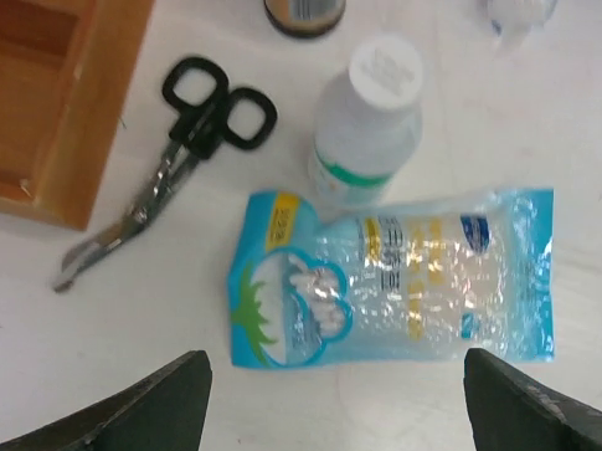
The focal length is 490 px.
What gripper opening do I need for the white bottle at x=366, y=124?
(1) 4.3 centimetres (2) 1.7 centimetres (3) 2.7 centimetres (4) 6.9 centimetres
1
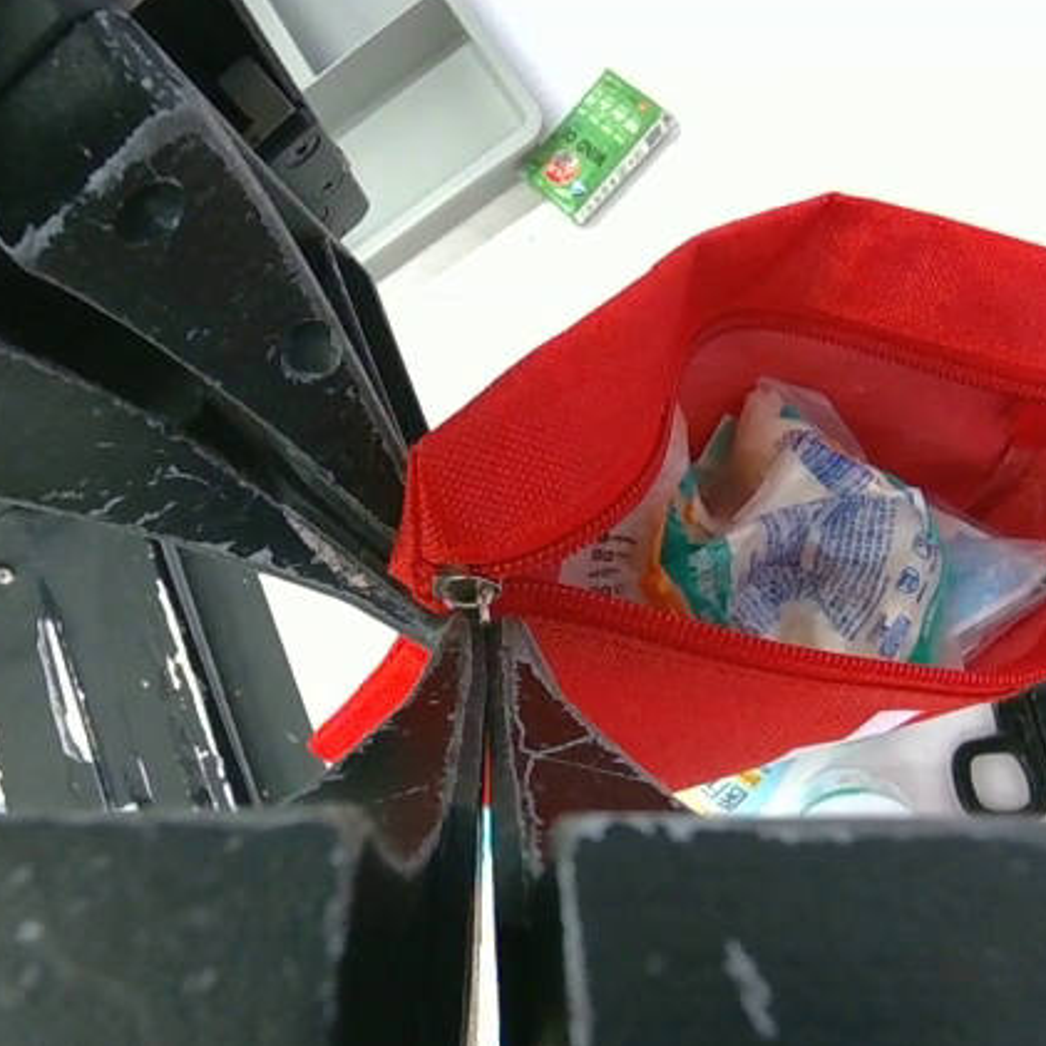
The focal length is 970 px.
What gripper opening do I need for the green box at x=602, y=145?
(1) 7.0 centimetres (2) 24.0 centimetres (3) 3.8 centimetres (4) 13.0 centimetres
3
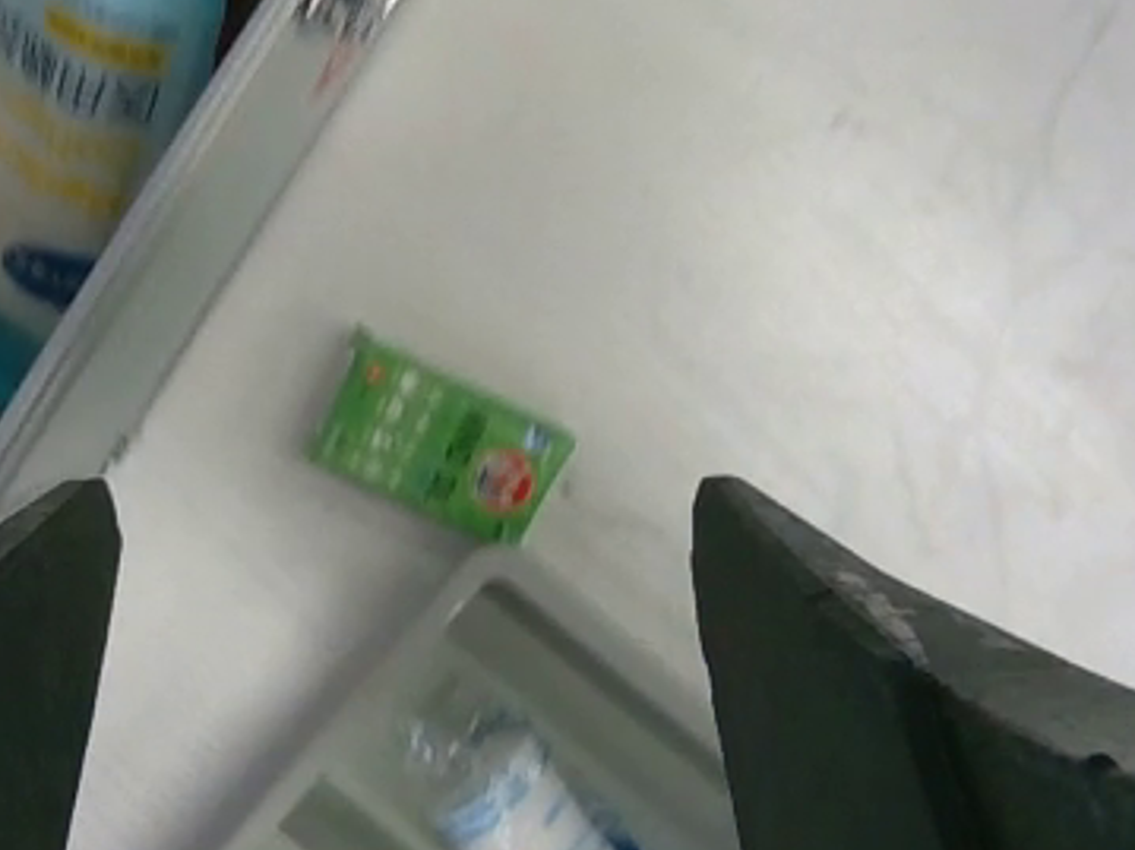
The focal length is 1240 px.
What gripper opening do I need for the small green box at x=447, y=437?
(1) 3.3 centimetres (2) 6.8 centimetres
1
